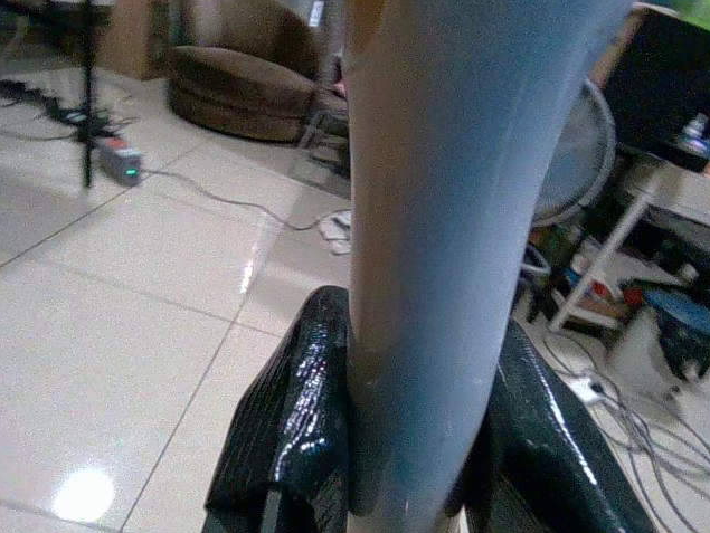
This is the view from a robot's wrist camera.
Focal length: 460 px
Question: Taking depth into account, what's the distance between the point at column 65, row 456 and the point at column 510, row 384?
A) 848 cm
B) 394 cm
C) 183 cm
D) 85 cm
Answer: D)

Question: Does the camera see the point at column 526, row 367 at a greater distance than the point at column 65, row 456?
A) No
B) Yes
Answer: A)

Question: Which is closer to the camera if you compare the point at column 510, row 384 and the point at column 38, row 259?
A) the point at column 510, row 384
B) the point at column 38, row 259
Answer: A)

Question: Depth to the point at column 158, row 468, please.
A) 121 cm
B) 45 cm
C) 74 cm
Answer: C)

